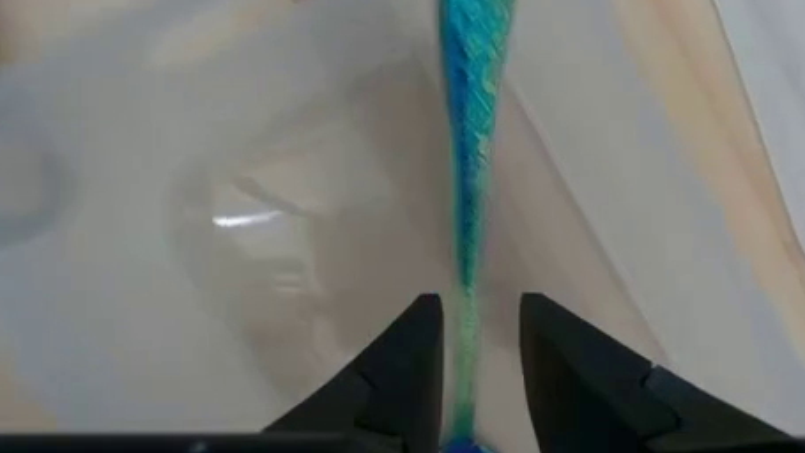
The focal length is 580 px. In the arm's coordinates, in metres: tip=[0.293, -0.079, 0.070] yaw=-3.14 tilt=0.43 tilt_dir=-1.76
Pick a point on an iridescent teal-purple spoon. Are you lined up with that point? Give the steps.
Iridescent teal-purple spoon: pixel (473, 53)
Spot straight below the gripper: (445, 290)
Gap right in the picture ≈ 0.001 m
Gap up in the picture ≈ 0.062 m
Picture right, in the arm's axes = (cos(yaw), sin(yaw)) = (cos(-3.14), sin(-3.14)) = (-1.000, -0.002)
Picture up, in the arm's axes = (-sin(yaw), cos(yaw)) = (0.002, -1.000)
Move = gap right * picture right + gap up * picture up = 0.001 * (-1.000, -0.002) + 0.062 * (0.002, -1.000) = (-0.001, -0.062) m
Target = tip + move = (0.293, -0.079) + (-0.001, -0.062) = (0.292, -0.141) m
Length of the move = sqrt((-0.001)^2 + (-0.062)^2) = 0.062 m
Lined up (within 0.02 m)? 0.062 >= 0.02, so no
